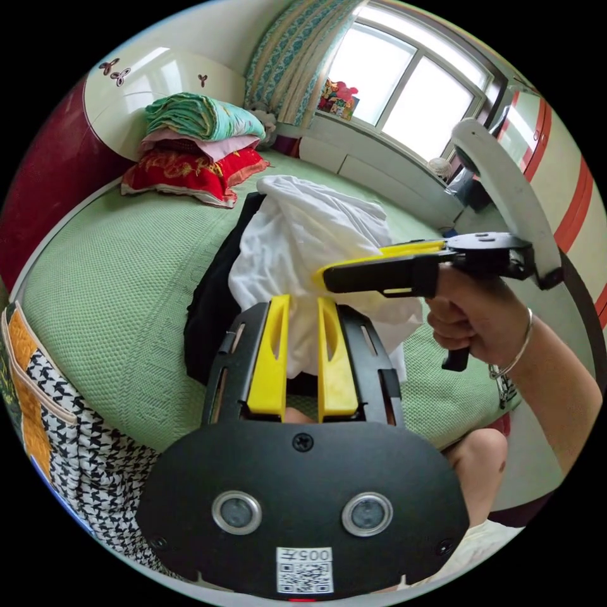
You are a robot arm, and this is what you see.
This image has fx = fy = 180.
How far into the scene is the spot at pixel (253, 153), counting from the camera?
[1] 79.3 inches
[2] 42.5 inches
[3] 22.8 inches
[3] 22.8 inches
Depth of the spot at pixel (452, 404) from the viewer?
[1] 10.4 inches
[2] 2.9 inches
[3] 5.5 inches
[1] 10.4 inches
How far back from the lens is the spot at pixel (224, 401)?
[1] 2.4 inches
[2] 1.2 inches
[1] 2.4 inches
